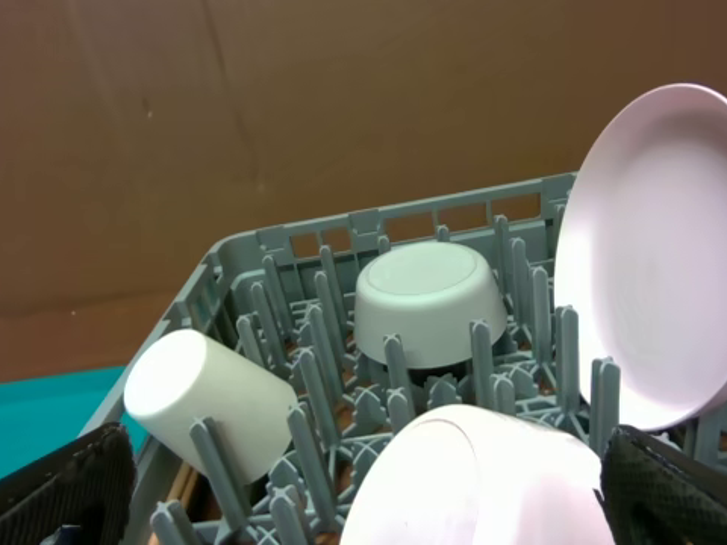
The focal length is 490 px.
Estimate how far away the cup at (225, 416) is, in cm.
29.7
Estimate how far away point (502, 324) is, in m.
0.35
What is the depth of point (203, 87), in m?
0.55
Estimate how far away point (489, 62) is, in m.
0.53
